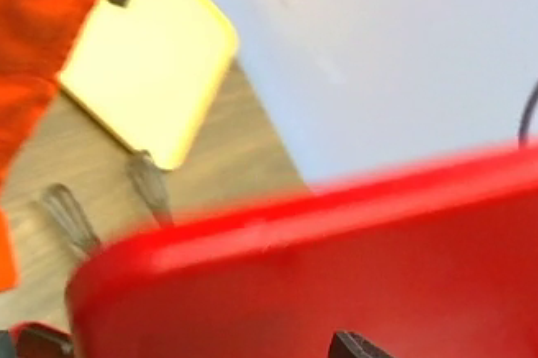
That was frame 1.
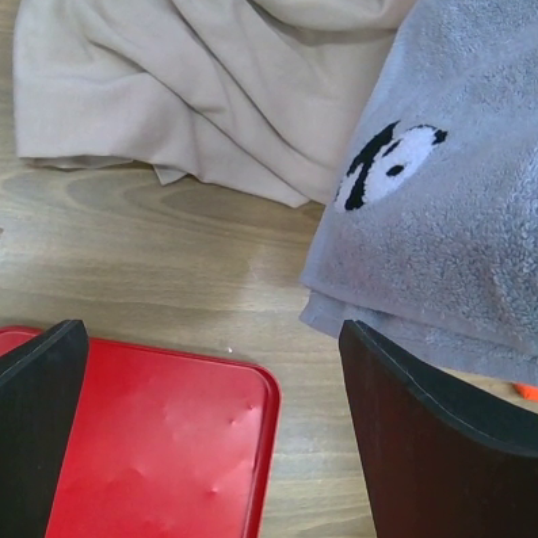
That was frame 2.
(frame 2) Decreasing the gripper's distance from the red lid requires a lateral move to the left.
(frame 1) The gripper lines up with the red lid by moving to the right.
